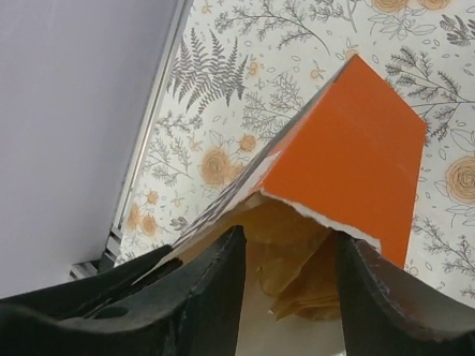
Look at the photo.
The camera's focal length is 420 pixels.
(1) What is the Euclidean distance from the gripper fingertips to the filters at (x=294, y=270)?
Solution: It's 2.7cm.
